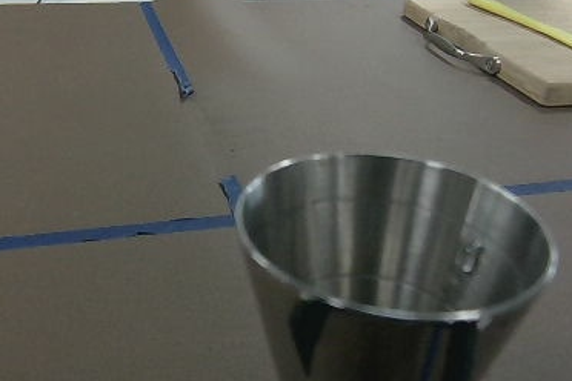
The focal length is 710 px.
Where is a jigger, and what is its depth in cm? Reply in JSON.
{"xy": [399, 269], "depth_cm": 13.1}
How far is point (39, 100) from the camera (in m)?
0.450
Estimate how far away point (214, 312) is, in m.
0.271
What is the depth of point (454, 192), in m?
0.125
